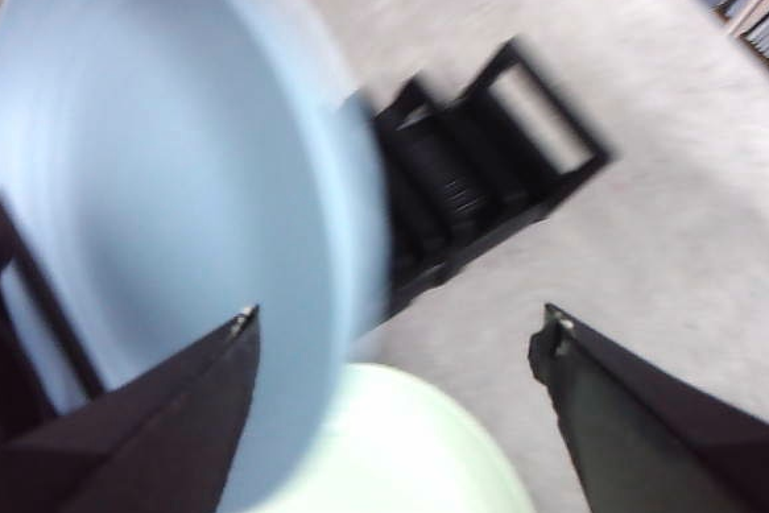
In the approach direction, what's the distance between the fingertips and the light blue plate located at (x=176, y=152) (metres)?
0.103 m
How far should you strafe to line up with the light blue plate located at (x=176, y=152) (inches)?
Left: 3.3 in
